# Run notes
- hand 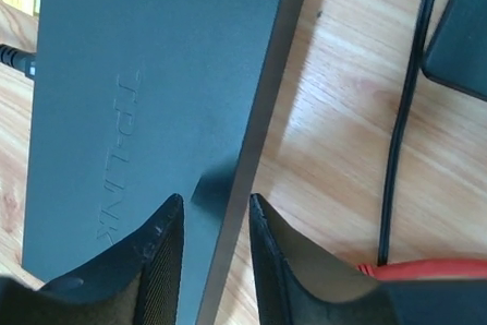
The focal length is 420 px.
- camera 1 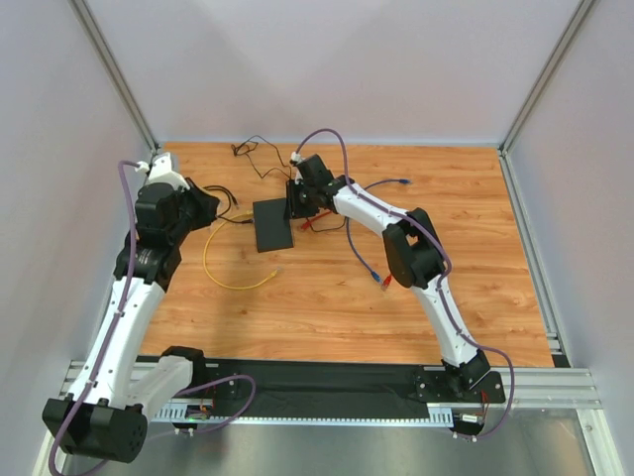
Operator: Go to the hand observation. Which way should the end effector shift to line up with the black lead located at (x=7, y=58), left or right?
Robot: left
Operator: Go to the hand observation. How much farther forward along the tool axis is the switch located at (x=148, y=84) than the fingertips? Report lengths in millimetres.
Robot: 35 mm
